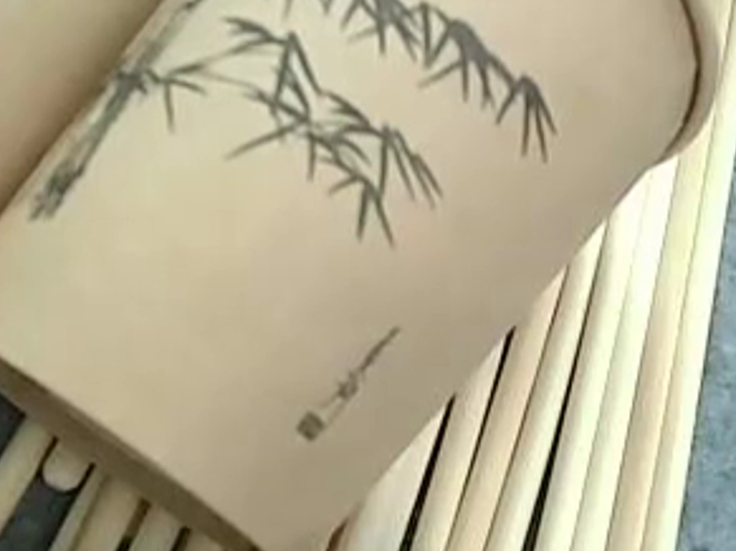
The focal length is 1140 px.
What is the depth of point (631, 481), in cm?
17.9
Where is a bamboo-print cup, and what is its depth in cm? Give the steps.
Pixel: (436, 39)
Opposite edges: (160, 12), (541, 288)
Apparent span = sqrt((541 - 160)^2 + (288 - 12)^2) = 470 px
True span ≈ 5.6 cm
Depth = focal length * true span / apparent span = 1140 * 5.6 / 470 = 13.6 cm
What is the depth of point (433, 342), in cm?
13.4
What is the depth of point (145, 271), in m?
0.118
